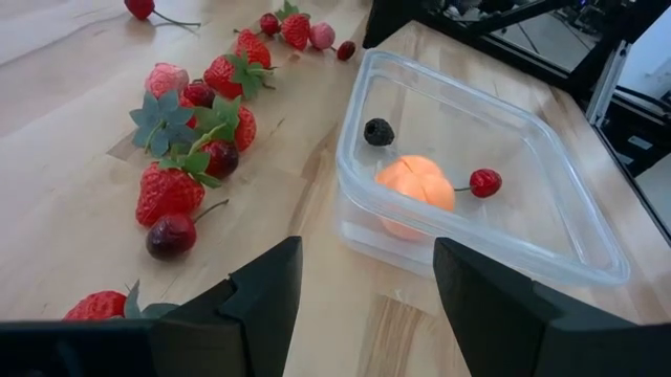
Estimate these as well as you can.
After rotating the image 180 degrees, does the dark berry appear to the left of the red cherry at column 484, row 182?
No.
If the photo were rotated 180 degrees, which side of the red cherry at column 484, row 182 would the dark berry be on, left or right?
Right.
